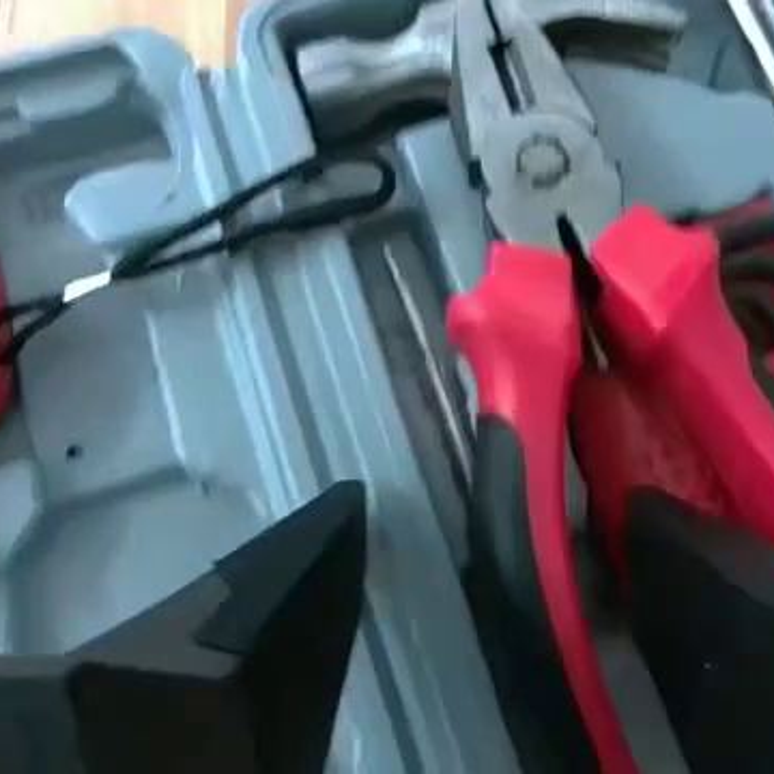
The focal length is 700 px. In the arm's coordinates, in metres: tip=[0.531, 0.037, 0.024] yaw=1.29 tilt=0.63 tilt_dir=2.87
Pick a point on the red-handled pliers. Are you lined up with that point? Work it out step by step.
Red-handled pliers: pixel (566, 347)
Going straight down, the gripper lands at: (495, 514)
Gap right in the image ≈ 0.009 m
Gap up in the image ≈ 0.019 m
Image right, in the arm's axes = (cos(yaw), sin(yaw)) = (cos(1.29), sin(1.29)) = (0.277, 0.961)
Image up, in the arm's axes = (-sin(yaw), cos(yaw)) = (-0.961, 0.277)
Move = gap right * image right + gap up * image up = 0.009 * (0.277, 0.961) + 0.019 * (-0.961, 0.277) = (-0.016, 0.014) m
Target = tip + move = (0.531, 0.037) + (-0.016, 0.014) = (0.515, 0.051) m
Distance to move = sqrt((-0.016)^2 + 0.014^2) = 0.021 m
Lined up (within 0.02 m)? 0.021 >= 0.02, so no
